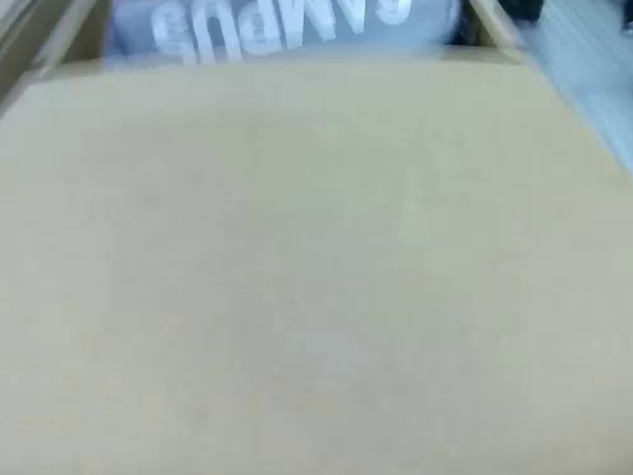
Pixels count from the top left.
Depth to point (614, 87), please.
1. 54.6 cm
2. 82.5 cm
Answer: 1.
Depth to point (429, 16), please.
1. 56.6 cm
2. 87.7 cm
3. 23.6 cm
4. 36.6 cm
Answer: 3.
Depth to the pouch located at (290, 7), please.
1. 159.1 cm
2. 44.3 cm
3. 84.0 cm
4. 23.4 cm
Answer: 4.
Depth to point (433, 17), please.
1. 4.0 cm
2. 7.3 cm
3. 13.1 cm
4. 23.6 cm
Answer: 4.
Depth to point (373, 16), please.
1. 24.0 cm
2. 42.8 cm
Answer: 1.
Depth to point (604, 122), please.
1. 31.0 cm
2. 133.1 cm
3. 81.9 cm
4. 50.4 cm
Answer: 4.
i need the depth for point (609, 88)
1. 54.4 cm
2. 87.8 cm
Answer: 1.
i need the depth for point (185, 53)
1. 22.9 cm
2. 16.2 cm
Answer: 1.
